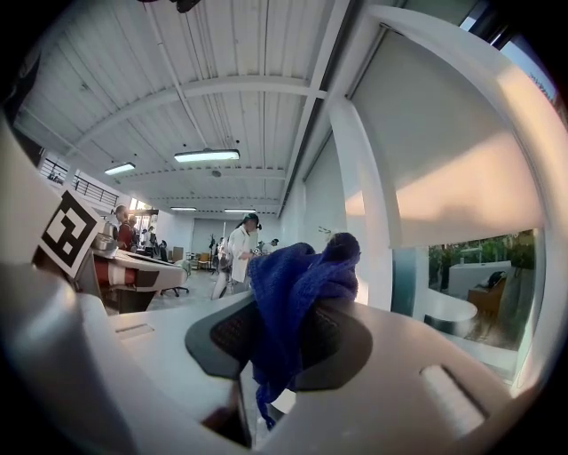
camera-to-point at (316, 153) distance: 191 cm
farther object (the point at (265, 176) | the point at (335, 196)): the point at (265, 176)
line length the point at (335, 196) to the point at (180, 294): 355 cm
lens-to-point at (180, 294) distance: 235 cm
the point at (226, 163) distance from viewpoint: 259 cm
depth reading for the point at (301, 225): 250 cm
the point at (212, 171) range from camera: 230 cm
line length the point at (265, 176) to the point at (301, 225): 133 cm
